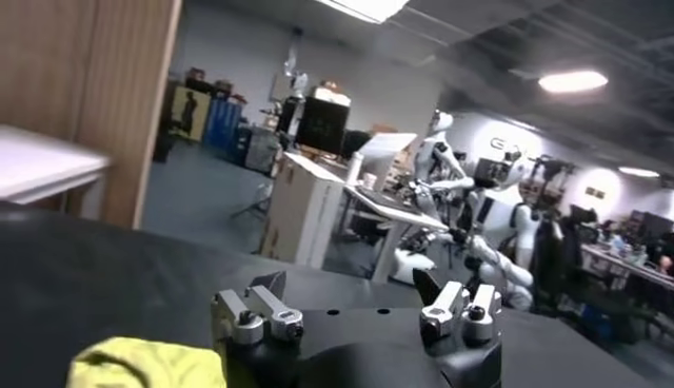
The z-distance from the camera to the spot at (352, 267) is 307.1 cm.
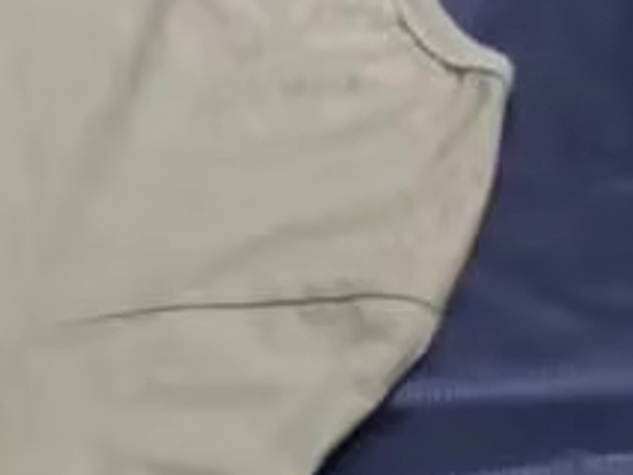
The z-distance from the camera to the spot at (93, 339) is 30.7 cm.
